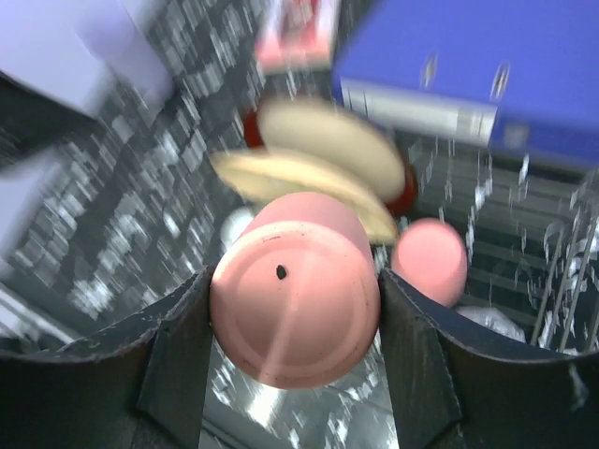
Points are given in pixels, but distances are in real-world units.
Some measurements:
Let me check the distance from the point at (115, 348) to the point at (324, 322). 6.7 cm
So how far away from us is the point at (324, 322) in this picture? 12.1 cm
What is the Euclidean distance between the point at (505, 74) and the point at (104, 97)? 70.5 cm
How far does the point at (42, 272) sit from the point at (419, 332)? 71.6 cm
